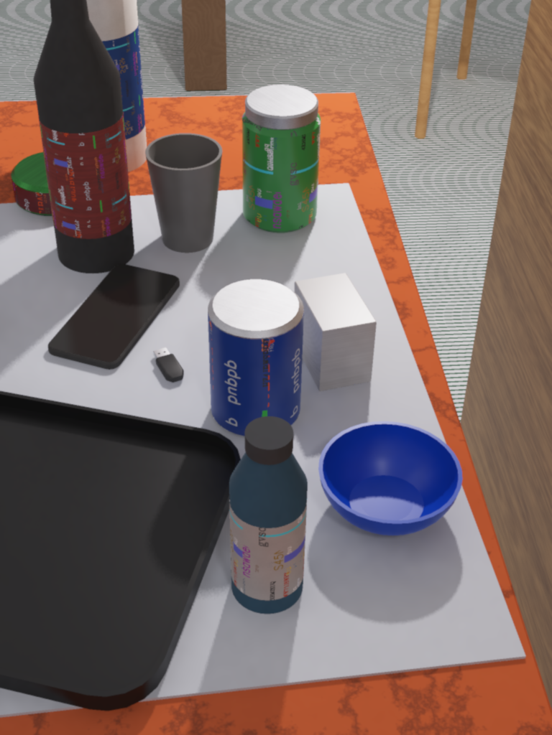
depth of the bottle at (267, 519) - 670mm
the bottle at (267, 519) to the surface at (539, 563) dist - 805mm
the plug at (168, 365) camera depth - 920mm
